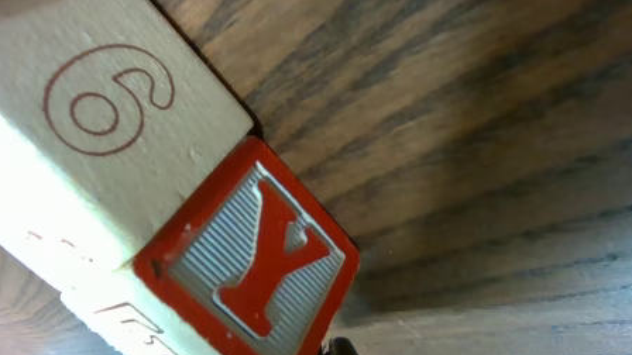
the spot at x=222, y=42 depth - 0.065 m.
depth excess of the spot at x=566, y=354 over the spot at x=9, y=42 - 0.023 m.
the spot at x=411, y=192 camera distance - 0.067 m.
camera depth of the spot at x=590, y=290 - 0.064 m.
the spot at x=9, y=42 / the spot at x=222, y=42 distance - 0.025 m.
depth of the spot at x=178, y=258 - 0.060 m.
